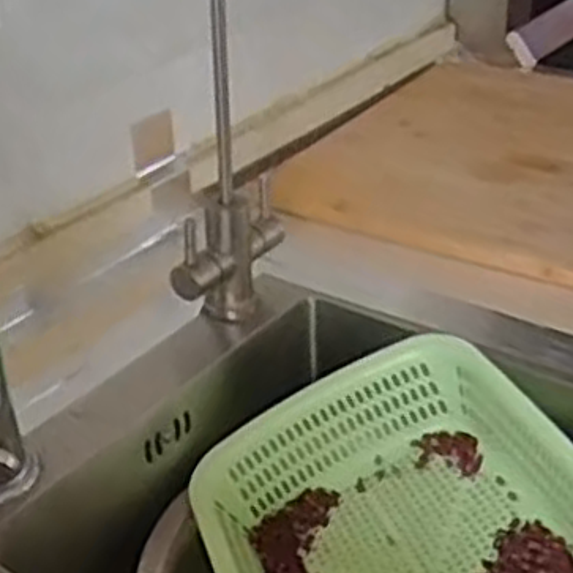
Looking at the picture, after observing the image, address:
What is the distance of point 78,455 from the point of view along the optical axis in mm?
623

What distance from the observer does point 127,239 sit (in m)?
0.828

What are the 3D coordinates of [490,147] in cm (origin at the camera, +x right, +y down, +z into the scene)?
(18.5, -12.7, 94.7)

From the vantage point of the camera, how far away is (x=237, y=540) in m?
0.677

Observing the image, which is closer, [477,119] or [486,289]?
[486,289]

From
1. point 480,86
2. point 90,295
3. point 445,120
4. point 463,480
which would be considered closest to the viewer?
point 463,480

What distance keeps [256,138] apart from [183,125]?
10.0cm

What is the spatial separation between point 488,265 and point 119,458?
1.089 ft

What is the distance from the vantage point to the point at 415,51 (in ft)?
3.797

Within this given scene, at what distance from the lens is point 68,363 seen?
0.738 meters

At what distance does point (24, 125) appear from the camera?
29.06 inches

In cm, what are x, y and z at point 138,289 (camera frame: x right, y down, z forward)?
(-11.7, 0.3, 79.3)

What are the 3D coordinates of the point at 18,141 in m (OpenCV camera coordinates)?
(-0.201, -0.109, 0.739)

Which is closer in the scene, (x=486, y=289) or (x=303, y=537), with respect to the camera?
(x=303, y=537)

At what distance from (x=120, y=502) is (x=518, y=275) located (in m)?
0.350

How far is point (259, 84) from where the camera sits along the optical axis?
1355 mm

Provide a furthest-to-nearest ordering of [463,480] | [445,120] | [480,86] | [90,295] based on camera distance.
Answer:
[480,86] > [445,120] > [90,295] > [463,480]

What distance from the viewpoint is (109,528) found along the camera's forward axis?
61.9 centimetres

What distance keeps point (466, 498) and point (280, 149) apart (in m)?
0.405

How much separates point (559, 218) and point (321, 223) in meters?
0.191

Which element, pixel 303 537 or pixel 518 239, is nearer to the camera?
pixel 303 537

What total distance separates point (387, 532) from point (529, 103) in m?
0.553

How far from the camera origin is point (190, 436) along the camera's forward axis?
0.692m
